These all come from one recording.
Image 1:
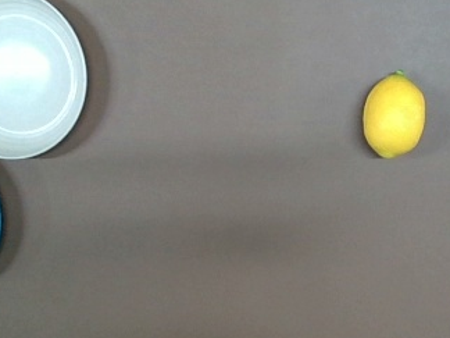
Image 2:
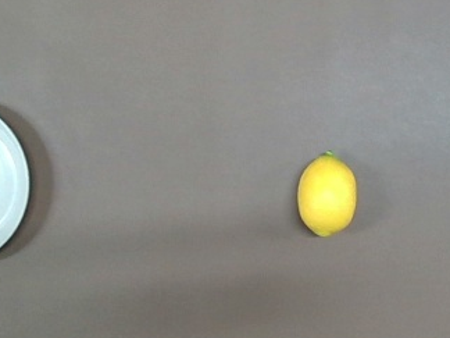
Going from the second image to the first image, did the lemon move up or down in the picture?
up
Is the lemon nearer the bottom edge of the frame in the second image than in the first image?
yes
